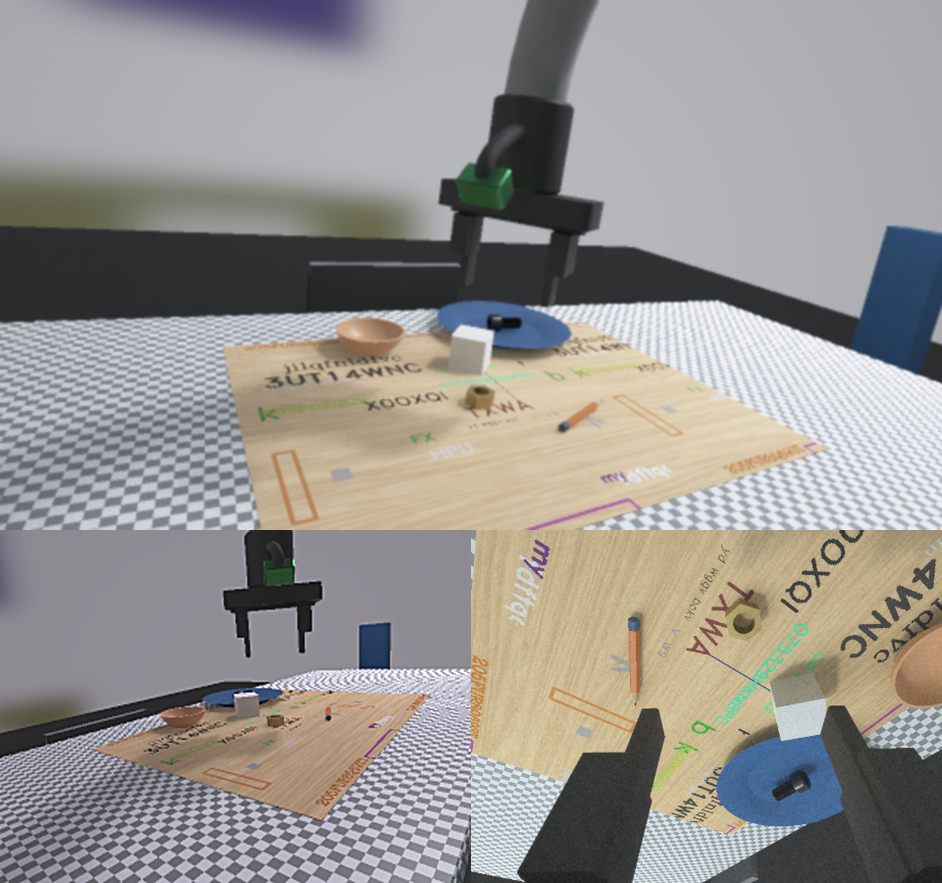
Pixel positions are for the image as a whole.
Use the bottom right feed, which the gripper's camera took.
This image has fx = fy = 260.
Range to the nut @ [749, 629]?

20.3 cm

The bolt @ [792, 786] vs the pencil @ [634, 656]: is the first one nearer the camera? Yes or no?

No

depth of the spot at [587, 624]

21.9 cm

